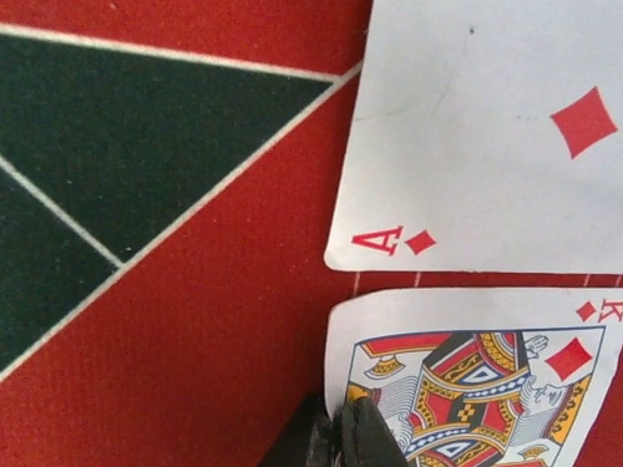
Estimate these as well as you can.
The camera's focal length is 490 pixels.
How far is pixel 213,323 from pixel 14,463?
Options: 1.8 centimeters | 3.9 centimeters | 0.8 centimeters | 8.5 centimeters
3.9 centimeters
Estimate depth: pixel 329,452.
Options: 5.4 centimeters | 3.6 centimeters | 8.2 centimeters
8.2 centimeters
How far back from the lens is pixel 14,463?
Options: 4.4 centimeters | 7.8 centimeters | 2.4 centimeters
7.8 centimeters
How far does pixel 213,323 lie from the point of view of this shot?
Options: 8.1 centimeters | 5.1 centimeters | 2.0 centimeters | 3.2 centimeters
8.1 centimeters
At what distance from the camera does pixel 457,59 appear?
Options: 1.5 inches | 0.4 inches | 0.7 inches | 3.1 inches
3.1 inches
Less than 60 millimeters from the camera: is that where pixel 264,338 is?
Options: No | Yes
No
